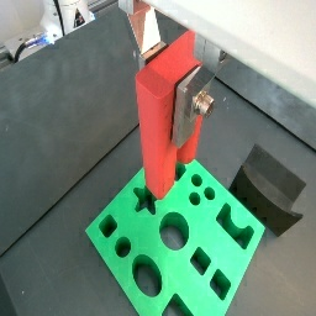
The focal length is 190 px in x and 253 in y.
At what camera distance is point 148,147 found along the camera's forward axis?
15.5 cm

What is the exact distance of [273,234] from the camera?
395 millimetres

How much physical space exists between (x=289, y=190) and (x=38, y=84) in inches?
21.05

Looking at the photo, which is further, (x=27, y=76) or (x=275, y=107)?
(x=275, y=107)

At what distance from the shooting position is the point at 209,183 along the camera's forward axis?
389 mm

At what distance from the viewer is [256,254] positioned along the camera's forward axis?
37.6cm

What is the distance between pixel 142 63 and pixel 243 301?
1.174ft

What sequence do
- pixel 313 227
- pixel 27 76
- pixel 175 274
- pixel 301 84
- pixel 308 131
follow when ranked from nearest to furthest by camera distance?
pixel 301 84 < pixel 175 274 < pixel 27 76 < pixel 313 227 < pixel 308 131

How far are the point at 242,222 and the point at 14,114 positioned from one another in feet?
1.456

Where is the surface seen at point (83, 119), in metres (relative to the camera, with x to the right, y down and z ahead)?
(-0.157, -0.067, 0.426)

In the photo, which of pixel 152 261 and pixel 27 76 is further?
pixel 27 76

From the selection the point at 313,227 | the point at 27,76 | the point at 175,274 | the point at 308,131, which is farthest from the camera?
the point at 308,131

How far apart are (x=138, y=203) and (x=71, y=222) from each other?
146 mm

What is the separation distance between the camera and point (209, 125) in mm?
527

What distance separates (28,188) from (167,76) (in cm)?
36.4

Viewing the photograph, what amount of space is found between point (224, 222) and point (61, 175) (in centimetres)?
34.5

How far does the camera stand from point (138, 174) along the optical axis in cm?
39.2

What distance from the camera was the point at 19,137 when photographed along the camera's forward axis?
0.357 m

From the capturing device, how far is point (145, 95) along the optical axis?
12.4cm

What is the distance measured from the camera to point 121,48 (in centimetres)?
46.6

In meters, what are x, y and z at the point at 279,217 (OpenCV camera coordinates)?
(0.241, 0.085, 0.369)

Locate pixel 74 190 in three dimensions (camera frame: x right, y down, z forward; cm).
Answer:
(-17.6, 5.2, 42.7)

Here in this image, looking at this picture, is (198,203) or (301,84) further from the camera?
(198,203)
